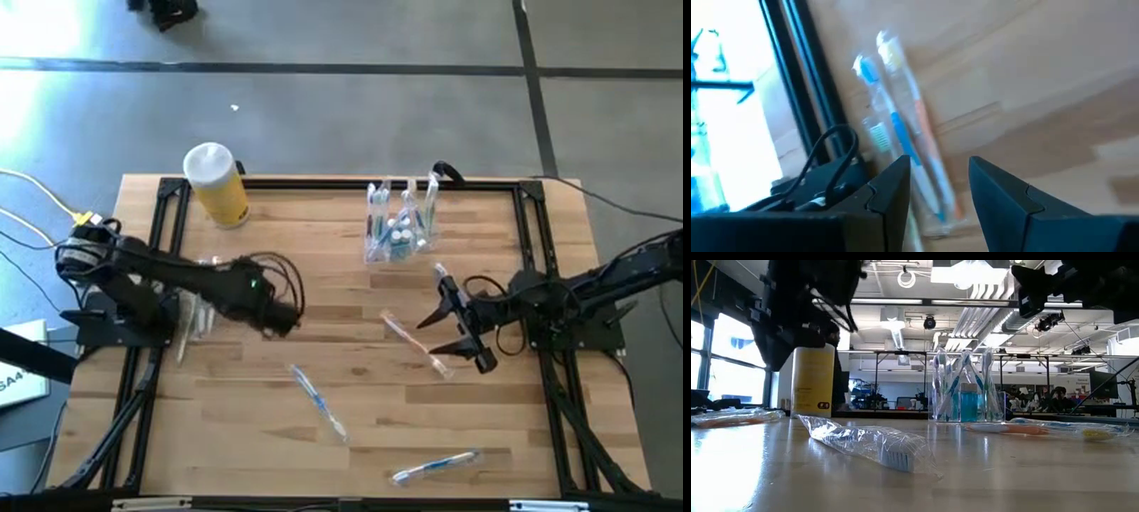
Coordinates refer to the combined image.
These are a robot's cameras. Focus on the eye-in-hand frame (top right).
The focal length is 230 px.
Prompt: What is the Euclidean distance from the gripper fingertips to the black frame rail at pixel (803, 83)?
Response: 25.2 centimetres.

